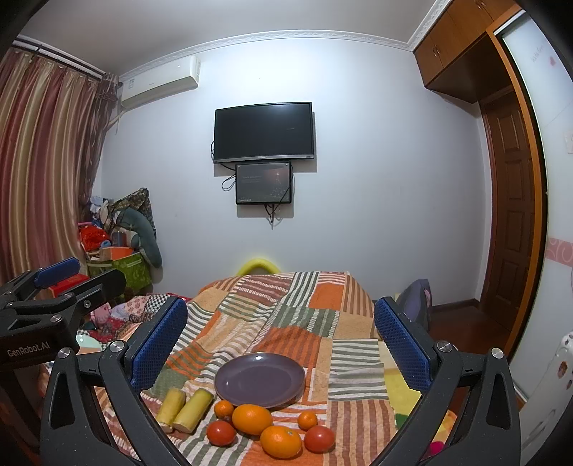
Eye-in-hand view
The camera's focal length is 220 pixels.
Q1. farther from camera: the spot at (300, 372) or the spot at (457, 240)? Tell me briefly.
A1. That's the spot at (457, 240).

Q2. please estimate depth for the spot at (245, 94)
Report lengths in meters. Tell me briefly.
A2. About 1.47 m.

Q3. From where this photo was taken, how far away is the spot at (446, 163)? Report lengths in meters. Tell me briefly.
A3. The depth is 1.39 m.

Q4. Tell me the distance from the camera to the spot at (414, 112). Report lengths in meters. Tell me briefly.
A4. Looks like 1.36 m.

Q5. Depth to the spot at (277, 124), please. Report lengths in meters. Tell me briefly.
A5. It's roughly 1.42 m from the lens.

